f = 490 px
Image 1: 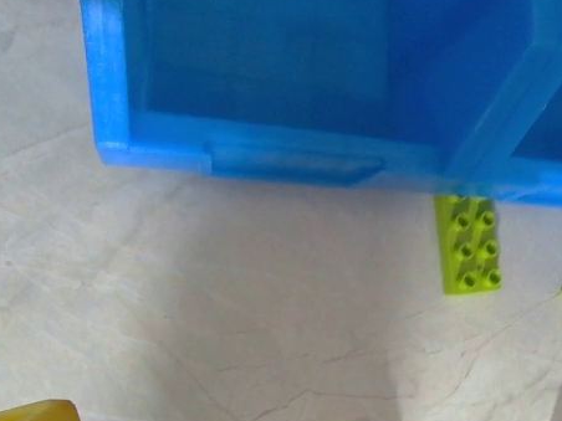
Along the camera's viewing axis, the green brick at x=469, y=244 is 26.2 centimeters out.
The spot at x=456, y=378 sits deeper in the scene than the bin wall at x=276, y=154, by 5.8 centimeters.
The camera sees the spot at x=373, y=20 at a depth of 27.5 centimeters.
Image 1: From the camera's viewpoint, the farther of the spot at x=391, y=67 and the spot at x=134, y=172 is the spot at x=391, y=67.
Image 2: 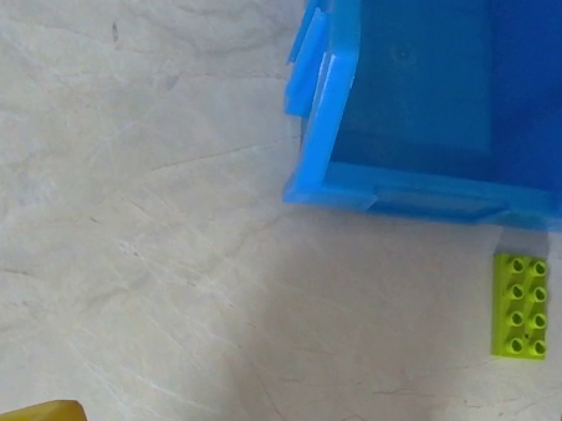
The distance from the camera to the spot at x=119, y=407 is 24.0 centimeters.
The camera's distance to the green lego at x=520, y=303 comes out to 28.3 centimeters.
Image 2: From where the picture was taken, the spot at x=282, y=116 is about 29.3 centimeters away.
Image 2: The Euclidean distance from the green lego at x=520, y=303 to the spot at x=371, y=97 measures 15.6 centimeters.
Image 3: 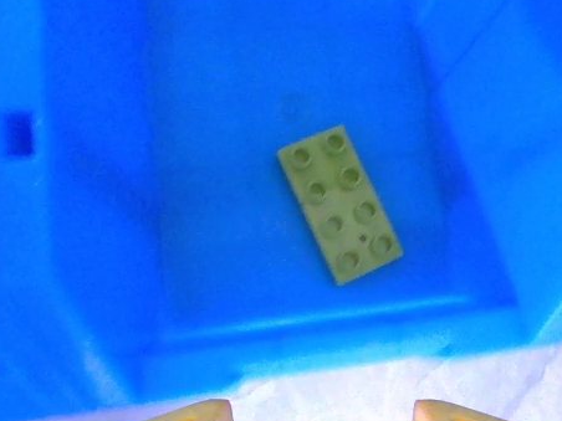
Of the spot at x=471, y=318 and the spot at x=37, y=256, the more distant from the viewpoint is the spot at x=471, y=318.
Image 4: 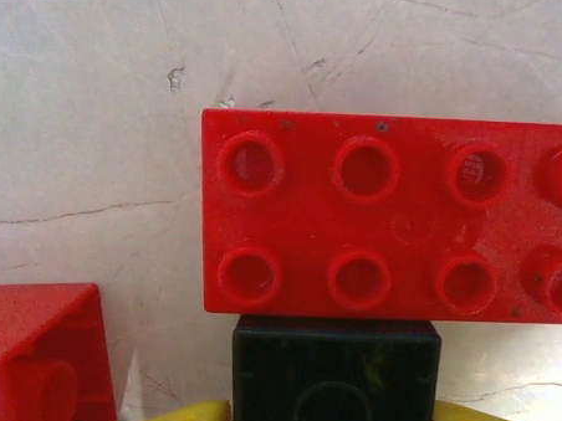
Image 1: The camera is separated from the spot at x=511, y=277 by 27.5 centimeters.
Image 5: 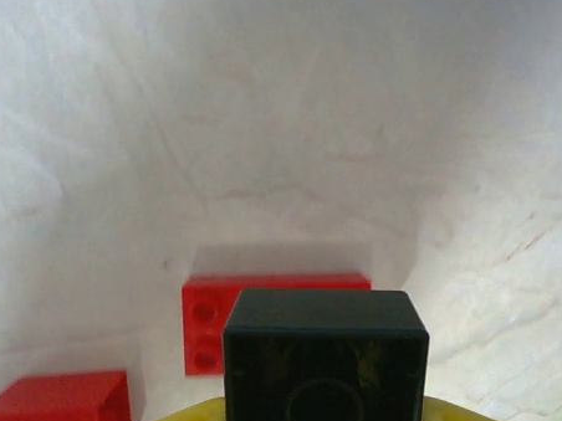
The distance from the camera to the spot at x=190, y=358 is 16.2 centimeters.
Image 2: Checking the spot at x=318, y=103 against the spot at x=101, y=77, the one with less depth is the spot at x=318, y=103.
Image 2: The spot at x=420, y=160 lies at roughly 30.1 centimeters from the camera.
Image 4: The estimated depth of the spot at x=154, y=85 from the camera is 9.0 centimeters.
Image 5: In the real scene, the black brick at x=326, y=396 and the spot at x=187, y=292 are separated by 9.4 centimeters, point to point.
